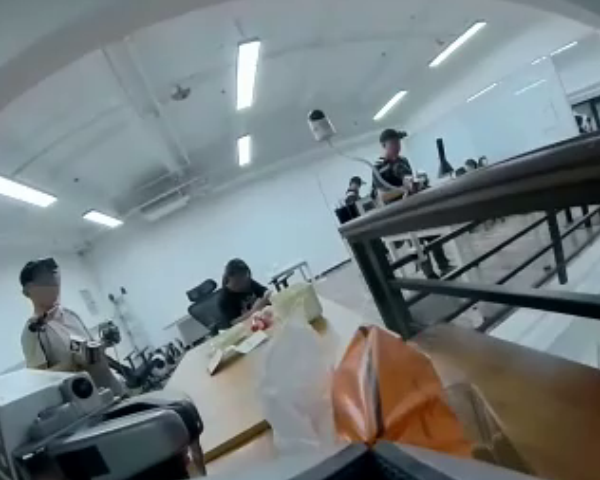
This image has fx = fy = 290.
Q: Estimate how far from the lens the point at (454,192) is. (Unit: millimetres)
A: roughly 465 millimetres
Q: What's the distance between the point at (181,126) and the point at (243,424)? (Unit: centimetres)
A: roughly 462.0 centimetres
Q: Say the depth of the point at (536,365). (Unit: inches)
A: roughly 11.1 inches
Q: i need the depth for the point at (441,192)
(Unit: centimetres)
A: roughly 50.4 centimetres
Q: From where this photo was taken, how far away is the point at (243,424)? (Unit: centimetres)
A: roughly 52.3 centimetres
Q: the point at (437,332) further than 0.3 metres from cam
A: yes
